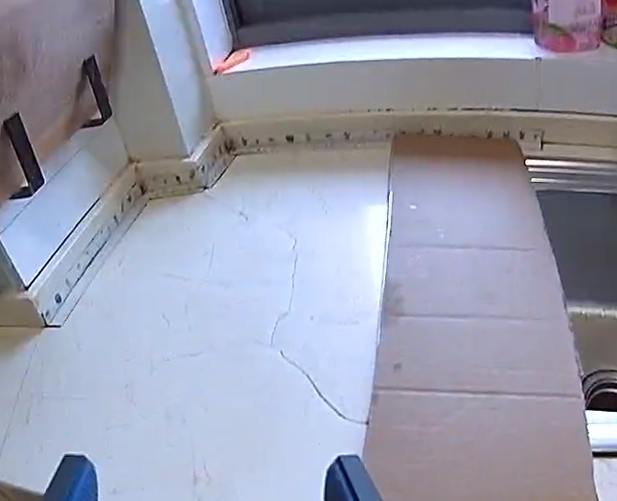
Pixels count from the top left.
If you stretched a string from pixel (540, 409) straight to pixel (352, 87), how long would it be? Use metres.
0.497 metres
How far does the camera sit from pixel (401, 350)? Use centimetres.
44.2 centimetres
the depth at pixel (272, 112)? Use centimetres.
77.5 centimetres
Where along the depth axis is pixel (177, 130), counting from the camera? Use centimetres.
69.9 centimetres
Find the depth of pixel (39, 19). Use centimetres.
43.5 centimetres
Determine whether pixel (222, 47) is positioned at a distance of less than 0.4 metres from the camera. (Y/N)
N
